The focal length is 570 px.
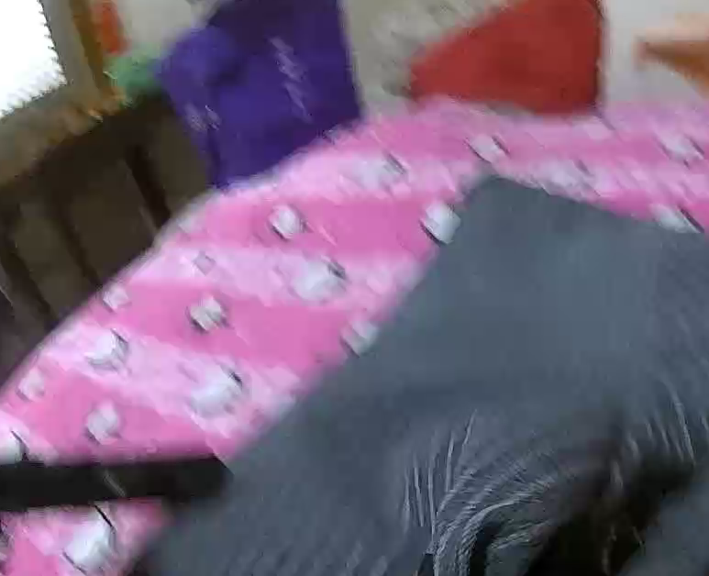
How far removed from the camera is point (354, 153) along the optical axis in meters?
0.606

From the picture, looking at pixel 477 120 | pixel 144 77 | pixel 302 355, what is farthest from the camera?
pixel 144 77

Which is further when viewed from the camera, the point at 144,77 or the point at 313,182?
the point at 144,77

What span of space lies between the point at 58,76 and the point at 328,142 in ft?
7.561

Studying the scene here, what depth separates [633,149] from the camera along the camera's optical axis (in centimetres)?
44.4

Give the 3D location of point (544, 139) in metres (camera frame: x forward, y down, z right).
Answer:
(0.538, -0.156, 0.181)

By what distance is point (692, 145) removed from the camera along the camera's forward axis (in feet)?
1.381

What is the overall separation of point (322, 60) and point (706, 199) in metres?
0.700

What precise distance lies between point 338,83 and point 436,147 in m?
0.406

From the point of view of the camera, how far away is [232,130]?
2.912 feet

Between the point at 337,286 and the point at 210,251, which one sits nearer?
the point at 337,286

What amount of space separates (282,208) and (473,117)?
0.875 ft

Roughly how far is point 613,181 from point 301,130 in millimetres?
605

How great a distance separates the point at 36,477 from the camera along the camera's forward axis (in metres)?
0.161

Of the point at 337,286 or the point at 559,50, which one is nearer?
the point at 337,286

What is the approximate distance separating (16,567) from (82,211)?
69.02 inches

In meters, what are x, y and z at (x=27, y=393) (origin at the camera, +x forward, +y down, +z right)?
(0.535, 0.087, -0.359)

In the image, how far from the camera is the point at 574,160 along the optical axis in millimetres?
457

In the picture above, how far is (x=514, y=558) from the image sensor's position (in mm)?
99

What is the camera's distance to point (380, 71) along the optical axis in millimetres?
1285

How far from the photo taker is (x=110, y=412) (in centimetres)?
43.6

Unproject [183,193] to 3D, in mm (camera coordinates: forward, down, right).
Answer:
(2594, -474, -812)

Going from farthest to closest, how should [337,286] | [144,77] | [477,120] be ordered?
[144,77] → [477,120] → [337,286]
